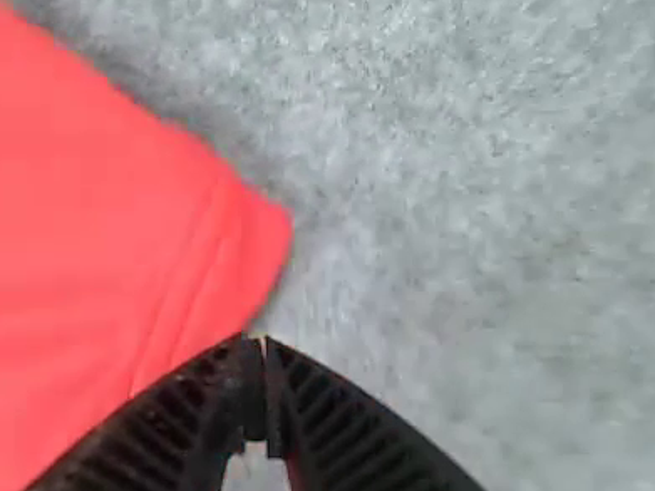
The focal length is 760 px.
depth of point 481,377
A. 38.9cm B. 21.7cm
B.
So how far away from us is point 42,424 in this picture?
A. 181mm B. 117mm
A.
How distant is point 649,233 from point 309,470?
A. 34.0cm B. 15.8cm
B.
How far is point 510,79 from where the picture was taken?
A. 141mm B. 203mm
B.
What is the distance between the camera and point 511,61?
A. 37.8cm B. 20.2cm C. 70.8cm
B.
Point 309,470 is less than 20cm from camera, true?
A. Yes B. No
A.
